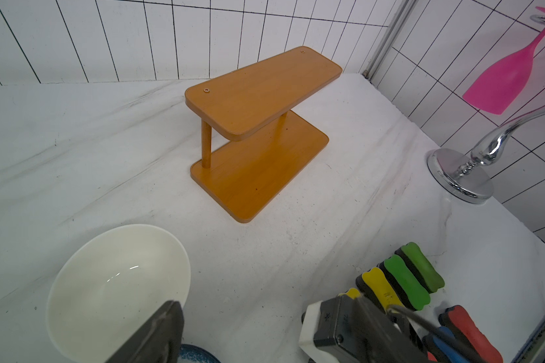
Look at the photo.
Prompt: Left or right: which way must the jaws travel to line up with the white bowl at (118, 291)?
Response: left

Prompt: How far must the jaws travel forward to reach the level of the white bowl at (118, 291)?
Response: 11.3 centimeters

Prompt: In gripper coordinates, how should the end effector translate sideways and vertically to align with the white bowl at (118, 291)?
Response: left by 16.5 centimeters, down by 13.3 centimeters

